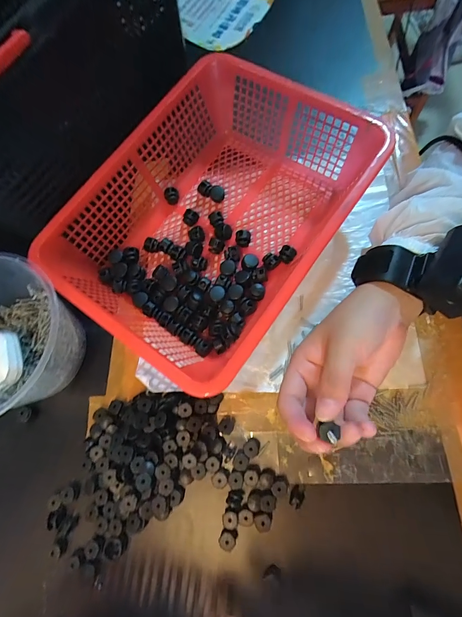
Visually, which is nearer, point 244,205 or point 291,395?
point 291,395

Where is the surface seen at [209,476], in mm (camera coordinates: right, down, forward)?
(-19, 150, 275)

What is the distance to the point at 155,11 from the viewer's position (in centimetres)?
34.1

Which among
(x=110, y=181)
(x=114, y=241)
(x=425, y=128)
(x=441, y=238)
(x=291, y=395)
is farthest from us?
(x=425, y=128)

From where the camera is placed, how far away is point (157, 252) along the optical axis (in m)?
0.346

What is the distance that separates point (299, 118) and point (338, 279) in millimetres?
174

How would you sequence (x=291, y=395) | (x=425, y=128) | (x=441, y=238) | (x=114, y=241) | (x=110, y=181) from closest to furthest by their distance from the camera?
(x=291, y=395), (x=441, y=238), (x=110, y=181), (x=114, y=241), (x=425, y=128)

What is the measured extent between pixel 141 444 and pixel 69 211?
226 millimetres

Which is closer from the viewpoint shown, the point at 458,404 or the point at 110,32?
the point at 458,404

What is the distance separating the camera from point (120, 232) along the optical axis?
1.136 feet

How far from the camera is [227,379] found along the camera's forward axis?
238 mm

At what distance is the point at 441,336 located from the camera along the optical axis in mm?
298

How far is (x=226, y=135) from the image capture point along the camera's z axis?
38.4 cm

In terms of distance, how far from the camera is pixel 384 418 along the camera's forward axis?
0.278 m

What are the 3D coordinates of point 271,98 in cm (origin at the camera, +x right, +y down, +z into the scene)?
(4.3, -22.0, 32.4)

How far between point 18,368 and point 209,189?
269 millimetres

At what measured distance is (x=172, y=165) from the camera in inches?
14.13

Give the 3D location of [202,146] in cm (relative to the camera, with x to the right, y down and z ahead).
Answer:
(-3.5, -19.6, 37.6)

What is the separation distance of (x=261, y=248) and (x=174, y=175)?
0.139 m

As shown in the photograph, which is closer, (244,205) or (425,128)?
(244,205)

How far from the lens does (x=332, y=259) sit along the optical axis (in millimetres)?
333

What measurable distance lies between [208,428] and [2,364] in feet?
0.661

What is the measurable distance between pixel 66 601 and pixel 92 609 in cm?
2.3
